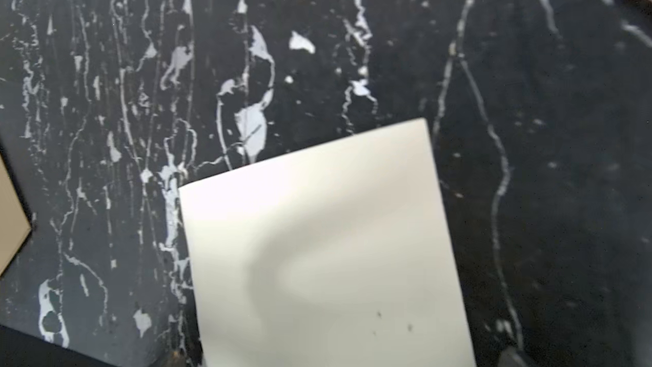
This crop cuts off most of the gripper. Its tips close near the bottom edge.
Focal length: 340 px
Prompt: How far does the TCP still need to travel forward to reach the level of the paper seen at <332, 321>? No need to be exact.
Response: 2 centimeters

